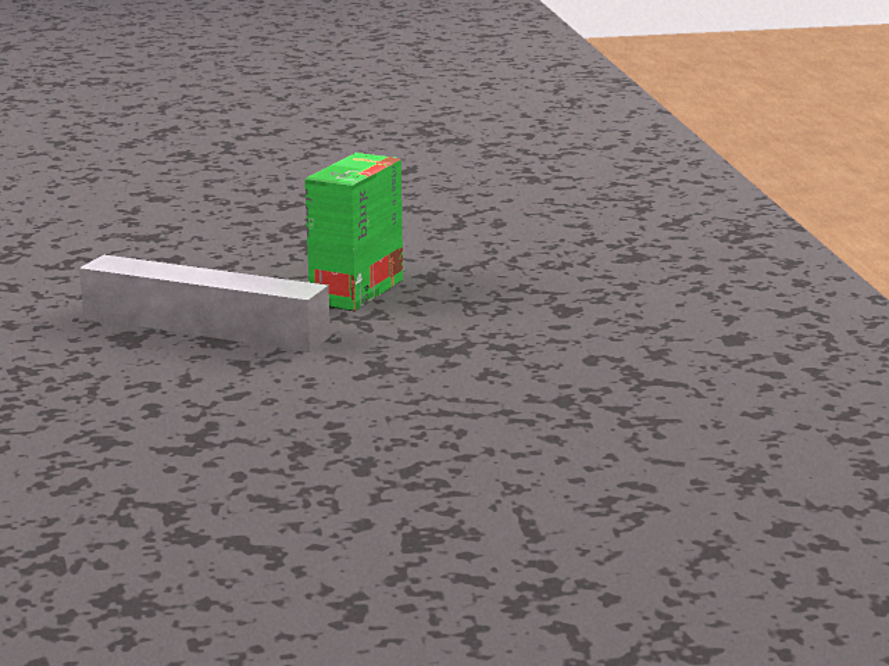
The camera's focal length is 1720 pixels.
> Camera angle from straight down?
69 degrees.
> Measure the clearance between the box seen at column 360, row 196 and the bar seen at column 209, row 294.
1 inch.
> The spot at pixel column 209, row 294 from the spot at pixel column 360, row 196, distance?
3 inches.
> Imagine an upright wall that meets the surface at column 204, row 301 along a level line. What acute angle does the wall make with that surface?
0 degrees.
